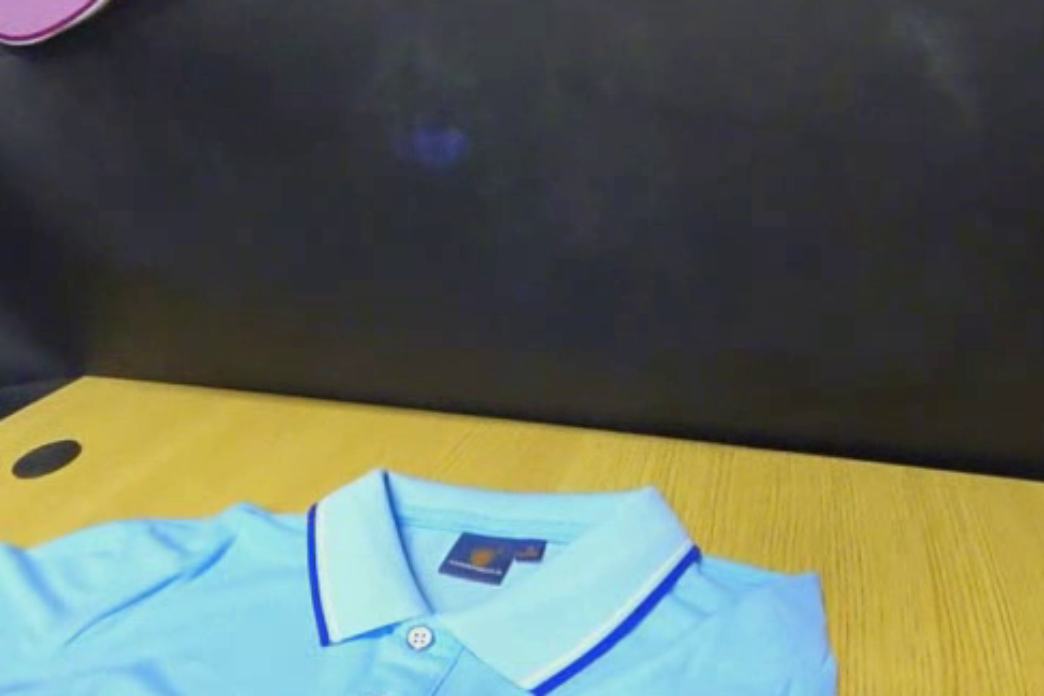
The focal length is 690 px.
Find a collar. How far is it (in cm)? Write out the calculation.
Position in the image: (581, 598)
Edges: (310, 572), (662, 595)
Span in pixels = sqrt((662 - 310)^2 + (595 - 572)^2) = 353 px
Physical span ≈ 14.7 cm
Distance = focal length * physical span / span in pixels = 690 * 14.7 / 353 = 28.7 cm
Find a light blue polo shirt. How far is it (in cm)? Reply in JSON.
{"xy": [428, 630], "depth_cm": 25.4}
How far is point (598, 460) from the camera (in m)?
0.377
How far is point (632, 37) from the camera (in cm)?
26.2
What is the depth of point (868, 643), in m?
0.220
